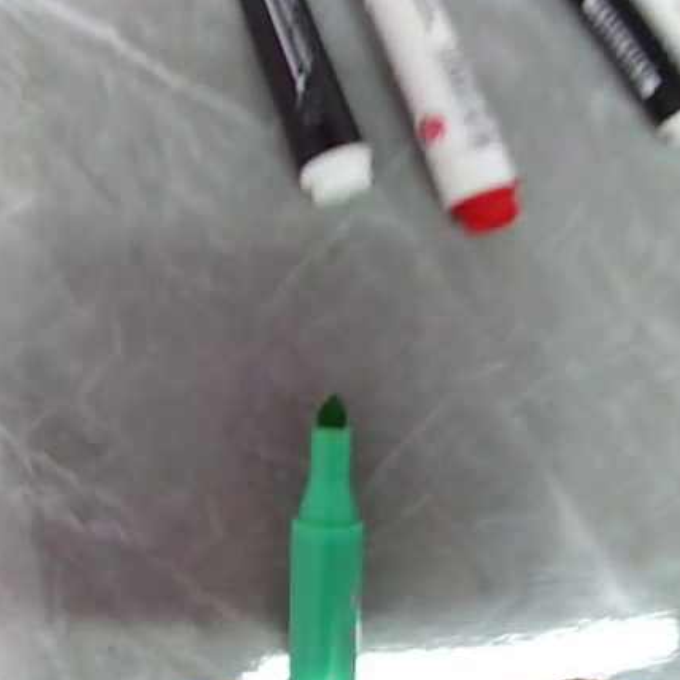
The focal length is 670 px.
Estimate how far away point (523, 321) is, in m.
0.150
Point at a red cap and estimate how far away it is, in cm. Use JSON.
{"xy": [490, 210], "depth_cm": 13.5}
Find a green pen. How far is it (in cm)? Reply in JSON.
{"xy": [326, 539], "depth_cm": 13.1}
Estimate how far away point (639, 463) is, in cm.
15.6
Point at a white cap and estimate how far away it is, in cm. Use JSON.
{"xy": [339, 173], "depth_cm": 12.9}
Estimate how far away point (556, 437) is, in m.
0.152
